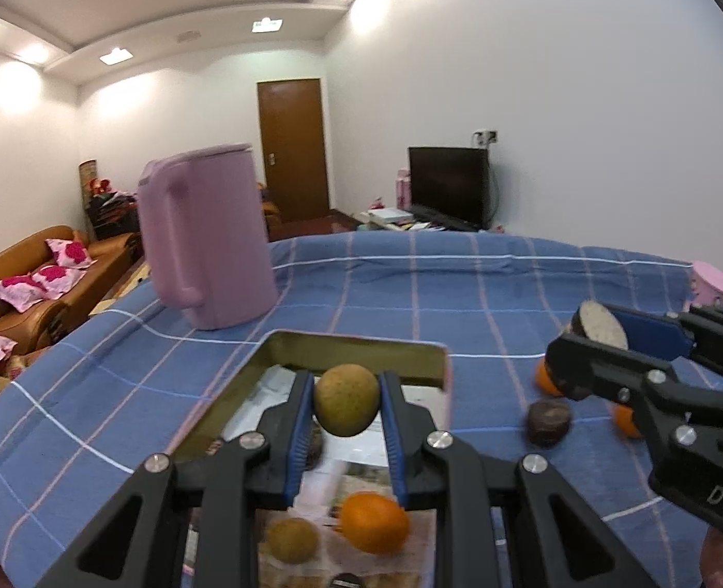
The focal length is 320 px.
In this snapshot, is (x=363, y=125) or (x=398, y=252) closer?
(x=398, y=252)

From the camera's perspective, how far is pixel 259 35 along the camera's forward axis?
299.2cm

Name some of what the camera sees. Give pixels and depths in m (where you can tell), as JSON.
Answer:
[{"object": "paper-lined metal tray", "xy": [355, 348], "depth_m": 0.252}, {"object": "brownish fruit", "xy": [293, 540], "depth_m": 0.120}, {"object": "pink cup", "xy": [711, 283]}, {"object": "green-brown round fruit", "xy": [346, 398], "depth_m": 0.104}, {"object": "pink kettle", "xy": [208, 237], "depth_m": 0.317}]

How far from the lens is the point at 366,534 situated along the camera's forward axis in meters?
0.120

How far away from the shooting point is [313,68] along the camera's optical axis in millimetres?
3578

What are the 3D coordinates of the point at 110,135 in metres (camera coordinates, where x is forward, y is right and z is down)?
(2.792, -3.268, -2.131)

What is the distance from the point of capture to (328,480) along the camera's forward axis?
17.8 cm

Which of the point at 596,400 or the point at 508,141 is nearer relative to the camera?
the point at 596,400

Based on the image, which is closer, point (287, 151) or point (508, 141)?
point (508, 141)

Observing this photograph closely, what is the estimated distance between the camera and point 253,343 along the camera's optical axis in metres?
0.325

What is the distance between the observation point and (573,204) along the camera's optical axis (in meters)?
1.149

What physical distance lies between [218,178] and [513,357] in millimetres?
359

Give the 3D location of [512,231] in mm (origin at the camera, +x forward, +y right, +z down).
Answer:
(1577, 831, -346)

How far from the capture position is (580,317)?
0.105 meters

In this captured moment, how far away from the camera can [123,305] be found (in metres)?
0.354

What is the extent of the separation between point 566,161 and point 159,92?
446.4cm

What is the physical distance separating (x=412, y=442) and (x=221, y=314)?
1.078 feet

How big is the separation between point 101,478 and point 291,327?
0.257m
